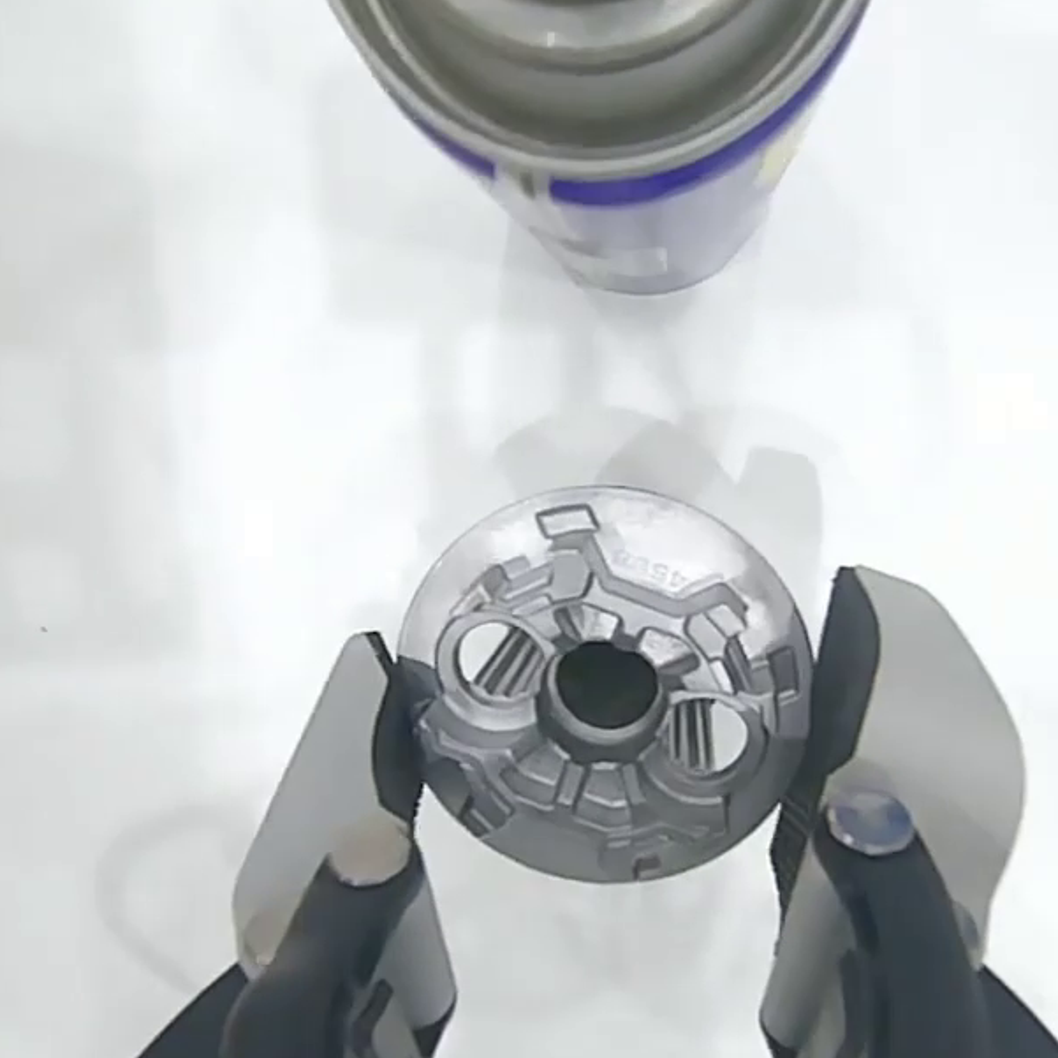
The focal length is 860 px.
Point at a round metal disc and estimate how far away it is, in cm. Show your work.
Location: (585, 692)
Endpoints: (416, 723), (809, 643)
Apparent span = sqrt((809 - 416)^2 + (723 - 643)^2) = 401 px
Real span: about 5.0 cm
Distance = focal length * real span / apparent span = 860 * 5.0 / 401 = 10.7 cm
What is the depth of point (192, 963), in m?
0.204
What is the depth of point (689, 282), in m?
0.147
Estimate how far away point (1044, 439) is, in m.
0.154
